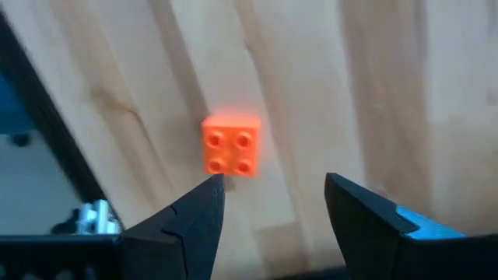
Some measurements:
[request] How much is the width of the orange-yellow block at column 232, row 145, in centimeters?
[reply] 3.4
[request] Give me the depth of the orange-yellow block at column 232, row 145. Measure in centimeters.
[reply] 14.8
